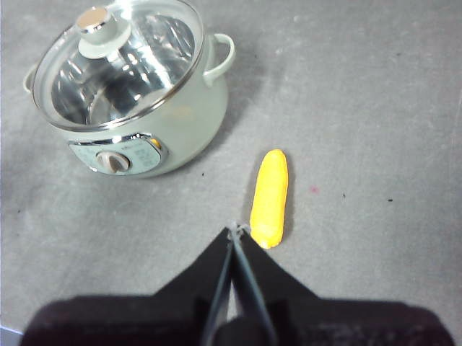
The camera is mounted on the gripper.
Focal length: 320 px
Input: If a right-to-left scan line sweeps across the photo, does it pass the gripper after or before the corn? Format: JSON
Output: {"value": "after"}
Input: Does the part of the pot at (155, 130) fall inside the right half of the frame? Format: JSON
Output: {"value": "no"}
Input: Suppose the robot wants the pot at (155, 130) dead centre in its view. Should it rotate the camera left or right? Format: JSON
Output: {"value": "left"}
